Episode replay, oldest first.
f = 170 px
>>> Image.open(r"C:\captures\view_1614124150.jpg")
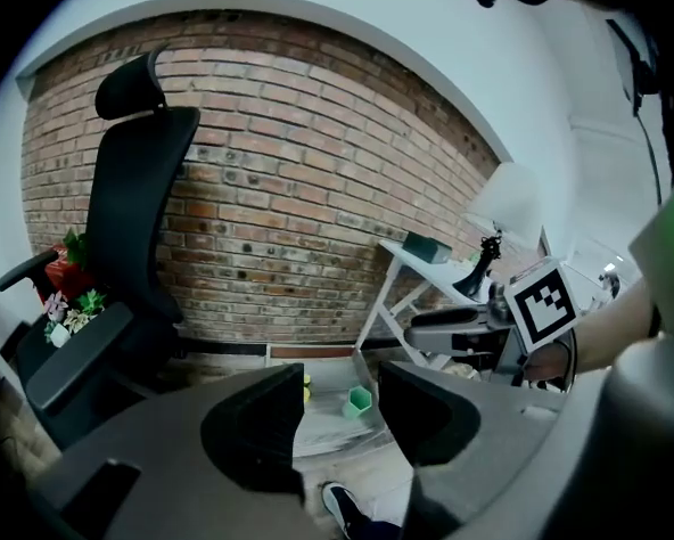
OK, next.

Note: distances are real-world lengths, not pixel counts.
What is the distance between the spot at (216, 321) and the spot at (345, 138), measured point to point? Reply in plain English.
Roughly 91.7 cm in a straight line.

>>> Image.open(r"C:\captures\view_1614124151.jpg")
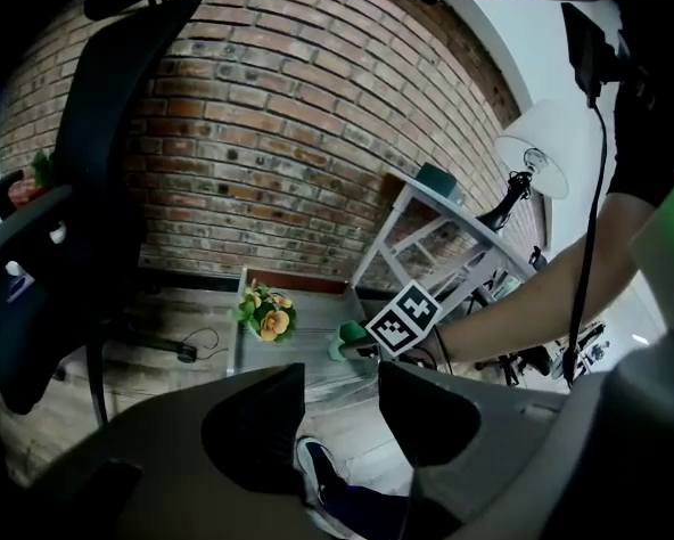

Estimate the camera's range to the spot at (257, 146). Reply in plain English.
It's about 43.7 cm away.

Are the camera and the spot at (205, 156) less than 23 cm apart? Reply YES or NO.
NO

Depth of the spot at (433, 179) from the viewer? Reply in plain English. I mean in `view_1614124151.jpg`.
Looks like 50.6 cm.

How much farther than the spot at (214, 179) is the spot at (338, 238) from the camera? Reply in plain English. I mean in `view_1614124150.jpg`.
22.6 cm, approximately.

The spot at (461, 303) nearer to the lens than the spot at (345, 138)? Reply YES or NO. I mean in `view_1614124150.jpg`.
YES

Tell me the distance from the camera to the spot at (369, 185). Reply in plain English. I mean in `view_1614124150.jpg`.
61.9 cm or so.

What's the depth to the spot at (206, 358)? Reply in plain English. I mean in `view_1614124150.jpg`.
About 70.5 cm.

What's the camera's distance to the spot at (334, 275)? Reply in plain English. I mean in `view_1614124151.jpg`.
91.8 cm.

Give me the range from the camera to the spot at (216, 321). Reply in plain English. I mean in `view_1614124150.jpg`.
I'd say 69.2 cm.

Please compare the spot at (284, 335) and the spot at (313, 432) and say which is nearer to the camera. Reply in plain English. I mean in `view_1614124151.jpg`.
The spot at (284, 335) is closer to the camera.

